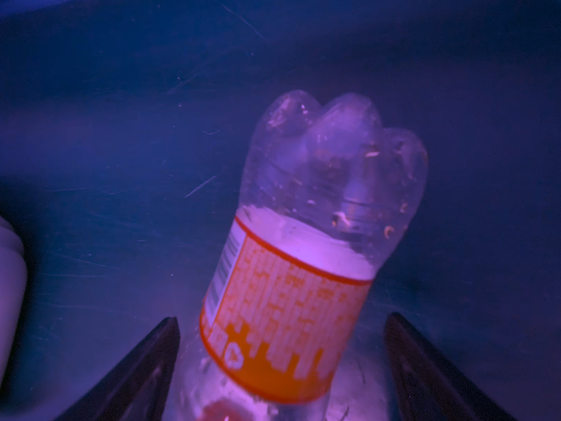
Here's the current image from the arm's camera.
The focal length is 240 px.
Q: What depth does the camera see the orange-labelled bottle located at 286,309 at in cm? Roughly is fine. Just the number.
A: 7
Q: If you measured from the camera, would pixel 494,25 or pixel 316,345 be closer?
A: pixel 316,345
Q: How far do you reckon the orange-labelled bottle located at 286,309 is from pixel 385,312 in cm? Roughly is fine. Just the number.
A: 7
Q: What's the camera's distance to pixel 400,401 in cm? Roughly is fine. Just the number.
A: 9
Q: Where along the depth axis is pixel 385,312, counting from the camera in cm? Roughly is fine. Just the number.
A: 12
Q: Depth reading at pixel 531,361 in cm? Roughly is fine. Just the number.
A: 10
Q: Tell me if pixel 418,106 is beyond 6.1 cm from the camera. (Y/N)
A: Y
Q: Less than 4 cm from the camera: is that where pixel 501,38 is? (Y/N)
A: N
